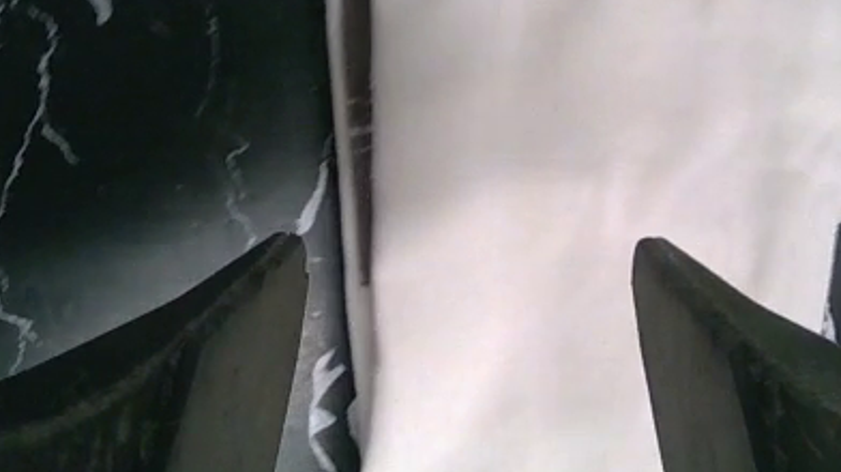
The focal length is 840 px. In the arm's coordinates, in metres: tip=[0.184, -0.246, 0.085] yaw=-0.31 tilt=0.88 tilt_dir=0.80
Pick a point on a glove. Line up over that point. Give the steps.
Glove: at (597, 56)
Spot straight below the gripper: (344, 199)
Offset right in the picture ≈ 0.062 m
Offset up in the picture ≈ 0.035 m
Picture right, in the arm's axes = (cos(yaw), sin(yaw)) = (cos(-0.31), sin(-0.31)) = (0.952, -0.305)
Picture up, in the arm's axes = (-sin(yaw), cos(yaw)) = (0.305, 0.952)
Move = offset right * picture right + offset up * picture up = 0.062 * (0.952, -0.305) + 0.035 * (0.305, 0.952) = (0.070, 0.014) m
New position = tip + move = (0.184, -0.246) + (0.070, 0.014) = (0.254, -0.232) m
Length of the move = sqrt(0.070^2 + 0.014^2) = 0.071 m
Lined up before moving (within 0.02 m)? 0.071 >= 0.02, so no
